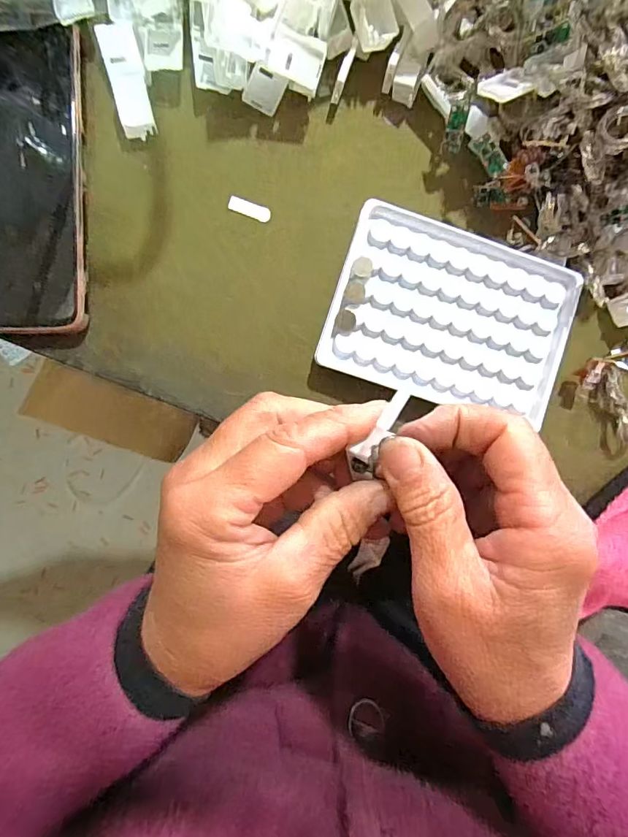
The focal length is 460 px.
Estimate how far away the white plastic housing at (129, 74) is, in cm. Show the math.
Edges: (111, 23), (145, 140)
Physical size: about 6.5 cm
Size in the image = sqrt((145 - 111)^2 + (140 - 23)^2) = 122 px
Depth = focal length * physical size / size in the image = 460 * 6.5 / 122 = 24.5 cm
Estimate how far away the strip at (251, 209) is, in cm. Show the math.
Edges: (228, 201), (270, 218)
Physical size: about 2.6 cm
Size in the image = sqrt((270 - 228)^2 + (218 - 201)^2) = 45 px
Depth = focal length * physical size / size in the image = 460 * 2.6 / 45 = 26.6 cm
